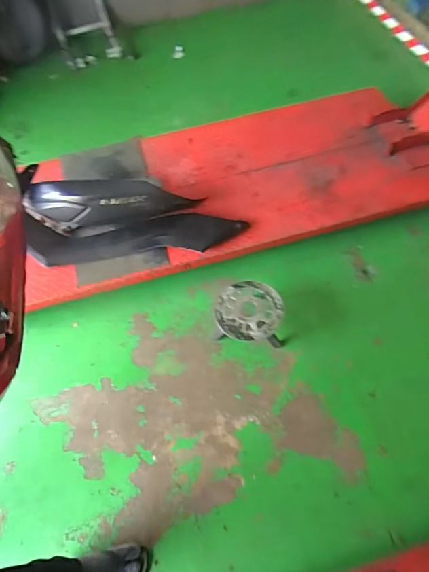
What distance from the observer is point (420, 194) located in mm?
1423

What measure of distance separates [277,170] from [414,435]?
1026mm

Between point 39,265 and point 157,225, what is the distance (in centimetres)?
42.2

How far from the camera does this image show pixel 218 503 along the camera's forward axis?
103.4cm

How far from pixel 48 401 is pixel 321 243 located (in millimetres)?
1130

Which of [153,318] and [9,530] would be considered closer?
[9,530]

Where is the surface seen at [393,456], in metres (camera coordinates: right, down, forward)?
(0.487, 0.465, 1.035)

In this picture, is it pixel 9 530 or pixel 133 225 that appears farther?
pixel 133 225

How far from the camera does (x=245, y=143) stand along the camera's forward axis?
1.606 m

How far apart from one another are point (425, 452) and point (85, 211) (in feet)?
4.211

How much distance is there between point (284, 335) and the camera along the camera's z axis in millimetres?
1274

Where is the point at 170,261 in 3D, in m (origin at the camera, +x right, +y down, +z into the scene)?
(-0.152, -0.083, 1.302)

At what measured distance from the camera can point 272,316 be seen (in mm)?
1185

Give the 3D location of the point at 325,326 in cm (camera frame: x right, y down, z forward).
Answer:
(38.3, 13.9, 131.2)

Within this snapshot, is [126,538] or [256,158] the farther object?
[256,158]

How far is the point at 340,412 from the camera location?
1.130 m

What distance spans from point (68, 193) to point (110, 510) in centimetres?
100.4

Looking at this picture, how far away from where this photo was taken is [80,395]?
1.226 metres

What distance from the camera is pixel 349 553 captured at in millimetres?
951

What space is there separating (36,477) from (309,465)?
2.583 feet

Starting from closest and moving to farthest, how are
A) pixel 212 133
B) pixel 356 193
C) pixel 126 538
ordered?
pixel 126 538 → pixel 356 193 → pixel 212 133

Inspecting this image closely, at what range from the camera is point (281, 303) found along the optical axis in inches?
47.61

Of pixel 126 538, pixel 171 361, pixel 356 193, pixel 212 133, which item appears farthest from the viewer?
pixel 212 133
